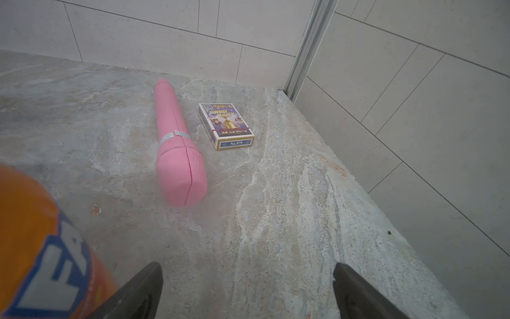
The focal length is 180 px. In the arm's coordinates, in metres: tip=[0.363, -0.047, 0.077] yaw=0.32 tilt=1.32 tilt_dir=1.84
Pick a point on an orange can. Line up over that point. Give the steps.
Orange can: at (57, 281)
Spot straight below the gripper: (231, 304)
Offset right in the picture ≈ -0.070 m
Offset up in the picture ≈ -0.017 m, after correcting for the viewing angle (in raw pixels, the point is above the landing spot)
Picture right, in the arm's axes = (cos(yaw), sin(yaw)) = (cos(0.32), sin(0.32)) = (0.949, 0.315)
Picture up, in the arm's axes = (-sin(yaw), cos(yaw)) = (-0.315, 0.949)
Move = offset right × picture right + offset up × picture up = -0.070 × (0.949, 0.315) + (-0.017) × (-0.315, 0.949) = (-0.061, -0.038) m
Target = tip + move = (0.363, -0.047) + (-0.061, -0.038) = (0.302, -0.085) m
Length of the move = √((-0.061)² + (-0.038)²) = 0.072 m
Lined up already (within 0.02 m)? 0.072 ≥ 0.02, so no
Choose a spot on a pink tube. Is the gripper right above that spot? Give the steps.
Pink tube: at (179, 166)
Spot straight below the gripper: (231, 304)
Offset right in the picture ≈ -0.059 m
Offset up in the picture ≈ 0.081 m
Picture right, in the arm's axes = (cos(yaw), sin(yaw)) = (cos(0.32), sin(0.32)) = (0.949, 0.315)
Picture up, in the arm's axes = (-sin(yaw), cos(yaw)) = (-0.315, 0.949)
Move = offset right × picture right + offset up × picture up = -0.059 × (0.949, 0.315) + 0.081 × (-0.315, 0.949) = (-0.082, 0.058) m
Target = tip + move = (0.363, -0.047) + (-0.082, 0.058) = (0.281, 0.011) m
Length of the move = √((-0.082)² + 0.058²) = 0.100 m
Lined up (within 0.02 m)? 0.100 ≥ 0.02, so no
